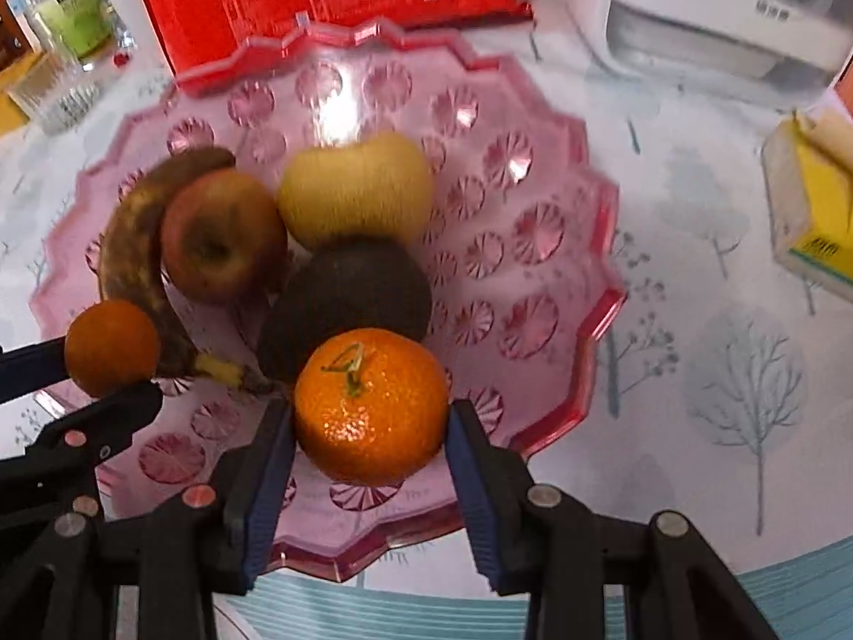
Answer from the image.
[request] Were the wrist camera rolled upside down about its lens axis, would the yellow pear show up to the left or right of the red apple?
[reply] left
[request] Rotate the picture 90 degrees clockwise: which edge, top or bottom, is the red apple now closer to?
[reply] top
